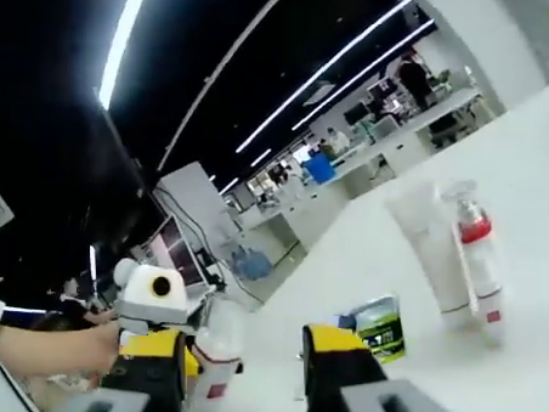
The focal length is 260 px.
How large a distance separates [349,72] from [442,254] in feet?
19.128

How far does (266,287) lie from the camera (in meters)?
3.174

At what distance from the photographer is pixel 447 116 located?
7.934ft

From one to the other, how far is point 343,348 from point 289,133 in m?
6.038

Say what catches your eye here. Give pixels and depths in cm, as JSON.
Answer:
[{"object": "held bottle", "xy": [218, 362], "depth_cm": 13.9}, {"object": "tube", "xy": [423, 246], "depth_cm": 23.0}]

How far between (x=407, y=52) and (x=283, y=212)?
4.659m

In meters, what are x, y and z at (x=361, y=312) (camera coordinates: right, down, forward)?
(0.156, 0.183, 0.401)

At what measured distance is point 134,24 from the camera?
1.239 m

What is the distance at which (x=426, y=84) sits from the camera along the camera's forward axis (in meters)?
3.030

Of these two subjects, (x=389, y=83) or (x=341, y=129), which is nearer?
(x=389, y=83)

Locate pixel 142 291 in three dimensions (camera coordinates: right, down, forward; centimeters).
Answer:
(-13.7, 9.0, 23.2)

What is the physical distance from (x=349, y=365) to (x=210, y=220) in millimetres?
4658

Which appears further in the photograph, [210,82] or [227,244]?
[227,244]

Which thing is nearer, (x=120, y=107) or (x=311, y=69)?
(x=120, y=107)

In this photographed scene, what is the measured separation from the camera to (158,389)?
0.187ft

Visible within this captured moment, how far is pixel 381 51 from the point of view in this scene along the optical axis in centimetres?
450.2

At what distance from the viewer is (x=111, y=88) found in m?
1.656

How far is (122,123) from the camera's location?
2.685m
